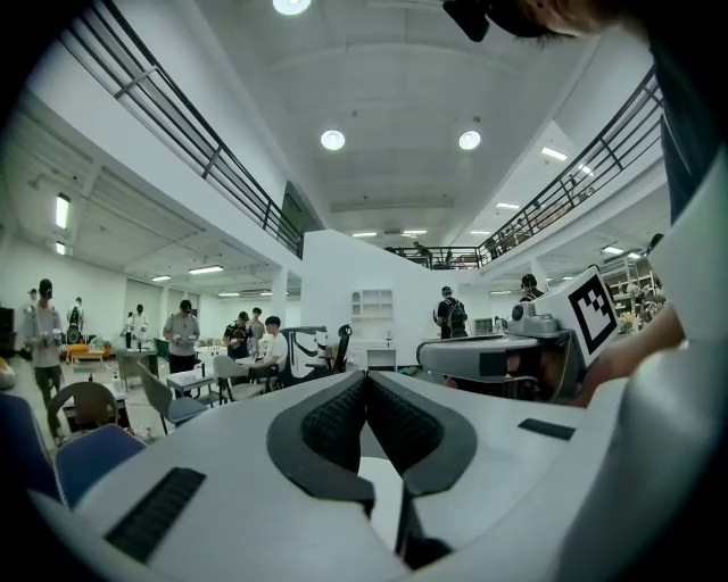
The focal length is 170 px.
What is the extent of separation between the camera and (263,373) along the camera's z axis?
2.041 metres

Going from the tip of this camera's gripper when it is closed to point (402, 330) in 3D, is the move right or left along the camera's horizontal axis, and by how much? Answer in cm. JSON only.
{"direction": "right", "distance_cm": 92.7}

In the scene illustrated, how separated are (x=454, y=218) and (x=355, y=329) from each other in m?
7.705

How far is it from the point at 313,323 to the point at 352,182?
17.594 feet

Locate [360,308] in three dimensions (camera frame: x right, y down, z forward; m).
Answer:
(-0.136, 0.490, 4.432)

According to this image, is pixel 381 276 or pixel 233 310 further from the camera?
pixel 233 310

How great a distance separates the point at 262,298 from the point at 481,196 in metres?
10.680

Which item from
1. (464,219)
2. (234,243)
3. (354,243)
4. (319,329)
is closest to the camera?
(234,243)

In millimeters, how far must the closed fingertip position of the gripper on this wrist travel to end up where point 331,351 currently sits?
3921

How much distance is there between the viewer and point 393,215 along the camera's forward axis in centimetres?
831.1

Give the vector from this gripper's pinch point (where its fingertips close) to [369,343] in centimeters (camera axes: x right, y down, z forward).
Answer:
(8.5, 125.4, 394.0)

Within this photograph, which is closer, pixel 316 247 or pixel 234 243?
pixel 234 243

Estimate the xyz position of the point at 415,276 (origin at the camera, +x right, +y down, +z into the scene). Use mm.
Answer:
(1392, -358, 4650)

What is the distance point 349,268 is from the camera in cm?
472.8

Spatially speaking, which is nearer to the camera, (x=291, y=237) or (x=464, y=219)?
(x=291, y=237)

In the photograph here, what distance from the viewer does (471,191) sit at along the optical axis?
5957mm

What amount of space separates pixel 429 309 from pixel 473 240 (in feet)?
24.750

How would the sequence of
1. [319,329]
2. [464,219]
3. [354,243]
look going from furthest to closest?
1. [464,219]
2. [354,243]
3. [319,329]

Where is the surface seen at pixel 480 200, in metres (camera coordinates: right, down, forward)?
(4.643, -3.600, 5.762)

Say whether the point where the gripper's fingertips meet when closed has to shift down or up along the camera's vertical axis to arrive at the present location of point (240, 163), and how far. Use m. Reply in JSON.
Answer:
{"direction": "up", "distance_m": 2.409}

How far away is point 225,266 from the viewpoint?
4.215 meters

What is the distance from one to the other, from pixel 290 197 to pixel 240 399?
7.371 meters

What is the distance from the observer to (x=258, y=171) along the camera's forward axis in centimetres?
314.2

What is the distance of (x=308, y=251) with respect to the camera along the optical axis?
16.291 ft

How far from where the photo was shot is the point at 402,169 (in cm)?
544.2

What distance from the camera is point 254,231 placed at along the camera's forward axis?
9.150 ft

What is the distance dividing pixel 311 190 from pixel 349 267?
11.010ft
